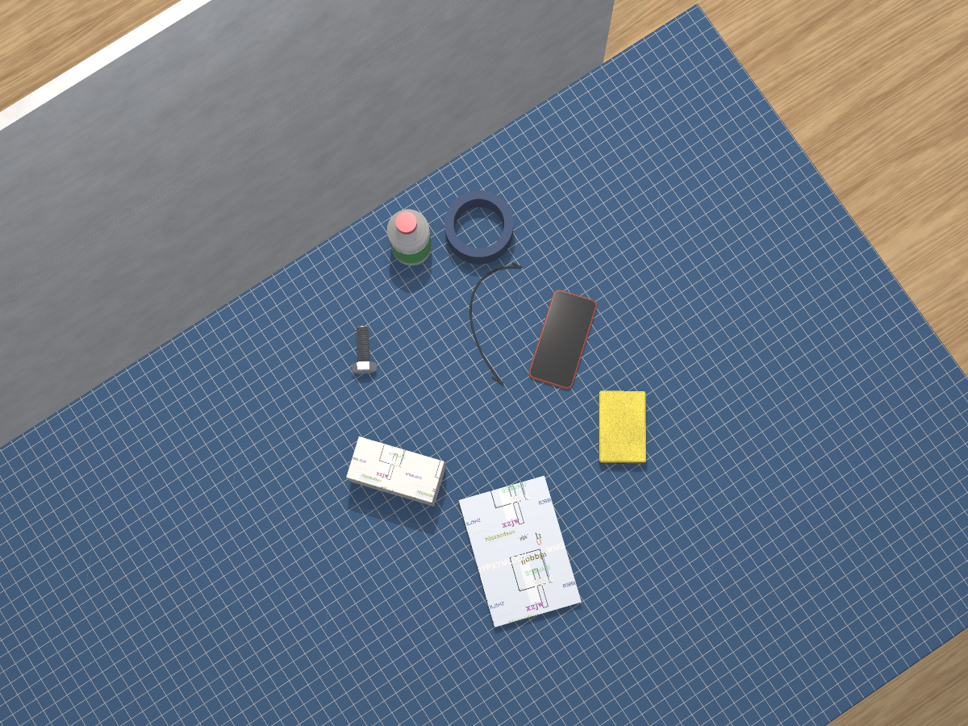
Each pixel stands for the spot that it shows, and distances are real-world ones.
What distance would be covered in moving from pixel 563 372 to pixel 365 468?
0.331 meters

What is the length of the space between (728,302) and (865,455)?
11.99 inches

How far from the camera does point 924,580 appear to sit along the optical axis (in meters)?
2.265

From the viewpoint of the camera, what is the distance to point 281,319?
7.676 ft

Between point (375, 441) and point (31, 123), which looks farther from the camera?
point (375, 441)

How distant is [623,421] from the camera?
7.494 feet

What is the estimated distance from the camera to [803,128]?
10.496ft

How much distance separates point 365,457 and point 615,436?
369 mm

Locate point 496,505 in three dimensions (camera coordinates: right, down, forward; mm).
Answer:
(18, 209, 2275)

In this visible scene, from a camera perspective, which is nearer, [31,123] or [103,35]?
[31,123]

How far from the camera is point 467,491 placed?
229.4cm

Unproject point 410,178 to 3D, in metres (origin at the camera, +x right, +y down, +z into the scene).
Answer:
(-0.146, -0.364, 3.063)

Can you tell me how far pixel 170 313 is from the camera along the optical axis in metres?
2.915

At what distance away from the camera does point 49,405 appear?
2977 millimetres

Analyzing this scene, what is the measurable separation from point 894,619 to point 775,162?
707 millimetres

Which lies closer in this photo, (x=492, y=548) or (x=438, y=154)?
(x=492, y=548)

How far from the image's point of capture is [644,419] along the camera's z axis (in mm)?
2284
